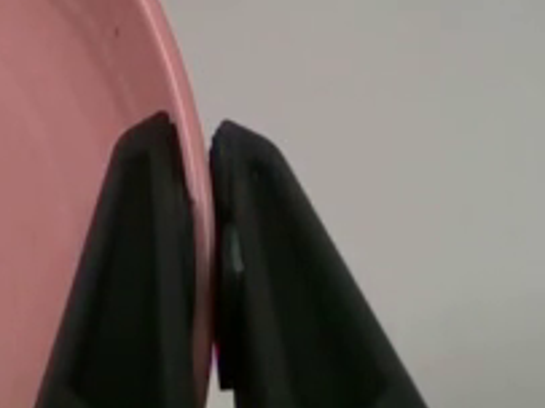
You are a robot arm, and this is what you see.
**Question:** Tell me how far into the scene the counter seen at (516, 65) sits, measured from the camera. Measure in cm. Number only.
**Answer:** 47.8

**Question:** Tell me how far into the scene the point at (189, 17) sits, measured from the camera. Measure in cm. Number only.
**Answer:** 56.7

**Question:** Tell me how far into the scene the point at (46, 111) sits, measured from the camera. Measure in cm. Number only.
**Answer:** 13.8

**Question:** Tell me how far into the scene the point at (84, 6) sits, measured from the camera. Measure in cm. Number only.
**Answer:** 13.1

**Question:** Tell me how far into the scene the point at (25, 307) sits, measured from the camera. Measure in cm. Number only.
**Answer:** 13.9

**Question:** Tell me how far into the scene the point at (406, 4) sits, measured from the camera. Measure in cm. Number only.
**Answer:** 53.2

